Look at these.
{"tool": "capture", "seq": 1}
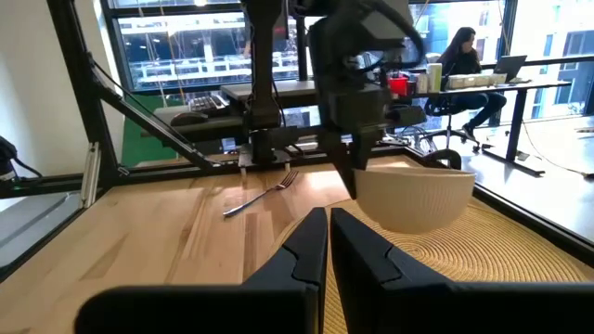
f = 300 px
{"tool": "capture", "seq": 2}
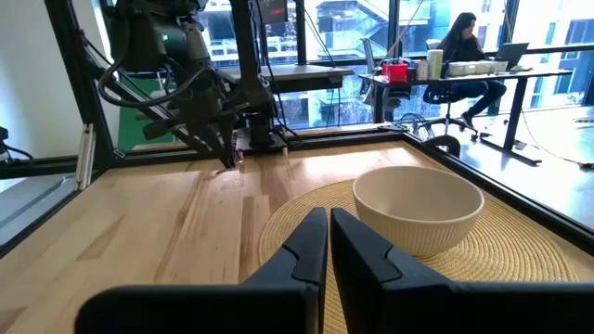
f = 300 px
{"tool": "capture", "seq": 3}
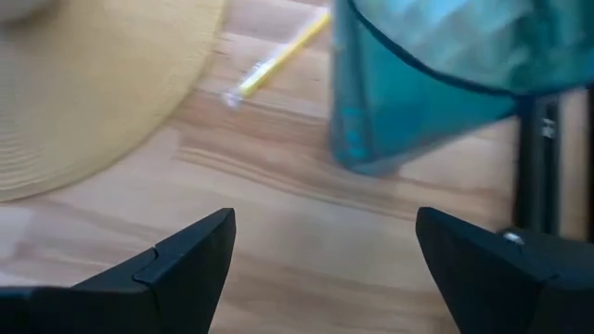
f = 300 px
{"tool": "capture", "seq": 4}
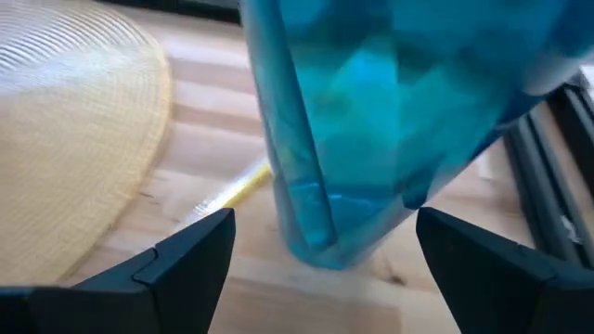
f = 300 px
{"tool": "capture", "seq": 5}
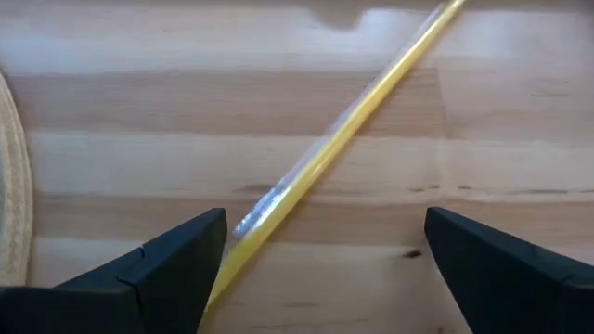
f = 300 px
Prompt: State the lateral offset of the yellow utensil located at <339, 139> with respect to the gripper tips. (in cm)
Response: right 0.5 cm

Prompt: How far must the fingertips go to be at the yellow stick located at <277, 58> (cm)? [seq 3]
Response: 18.1 cm

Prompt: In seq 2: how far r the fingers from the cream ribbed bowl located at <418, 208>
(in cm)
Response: 34.9 cm

